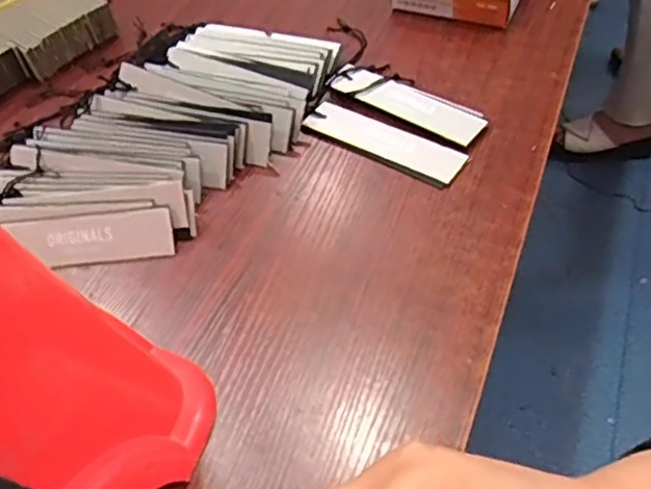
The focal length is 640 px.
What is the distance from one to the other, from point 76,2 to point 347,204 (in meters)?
0.341

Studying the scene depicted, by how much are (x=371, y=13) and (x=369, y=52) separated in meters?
0.051

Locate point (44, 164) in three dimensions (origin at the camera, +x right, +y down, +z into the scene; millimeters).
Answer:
(-199, -56, 454)

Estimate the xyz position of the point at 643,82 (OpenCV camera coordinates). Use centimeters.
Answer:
(68.5, -34.9, 138.5)

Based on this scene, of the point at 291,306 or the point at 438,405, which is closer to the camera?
the point at 438,405

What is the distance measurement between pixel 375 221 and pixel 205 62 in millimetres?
209

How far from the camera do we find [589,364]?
1.146 metres

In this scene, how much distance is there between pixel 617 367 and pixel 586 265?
0.224 meters

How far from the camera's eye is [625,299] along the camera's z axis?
1.242 metres

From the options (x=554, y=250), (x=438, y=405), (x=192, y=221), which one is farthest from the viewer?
(x=554, y=250)

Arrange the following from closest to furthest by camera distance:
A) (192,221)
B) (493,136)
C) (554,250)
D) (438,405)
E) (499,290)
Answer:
(438,405) → (499,290) → (192,221) → (493,136) → (554,250)

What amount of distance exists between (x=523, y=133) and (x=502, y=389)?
2.443ft

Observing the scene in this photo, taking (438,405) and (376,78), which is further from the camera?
(376,78)

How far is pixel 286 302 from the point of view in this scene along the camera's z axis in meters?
0.397

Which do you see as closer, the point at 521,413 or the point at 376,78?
the point at 376,78

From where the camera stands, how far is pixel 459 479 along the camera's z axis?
18.3cm

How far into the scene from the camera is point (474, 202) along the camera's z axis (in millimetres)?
437

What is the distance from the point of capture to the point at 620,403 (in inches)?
43.36

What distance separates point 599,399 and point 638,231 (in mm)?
427

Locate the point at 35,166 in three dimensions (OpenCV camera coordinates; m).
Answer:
(-0.204, -0.055, 0.453)

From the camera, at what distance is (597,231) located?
1348 mm

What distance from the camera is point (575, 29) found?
56.0 cm

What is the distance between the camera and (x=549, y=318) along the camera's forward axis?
1194 millimetres
